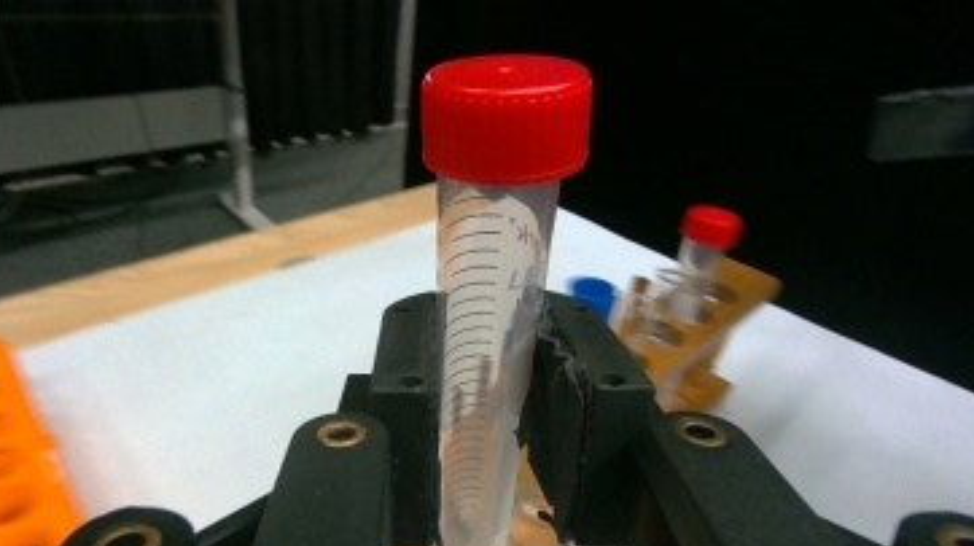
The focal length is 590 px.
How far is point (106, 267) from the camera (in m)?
1.539
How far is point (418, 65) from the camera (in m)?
1.427
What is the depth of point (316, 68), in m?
2.237
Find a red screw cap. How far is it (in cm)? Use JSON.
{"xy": [507, 100], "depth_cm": 6.4}
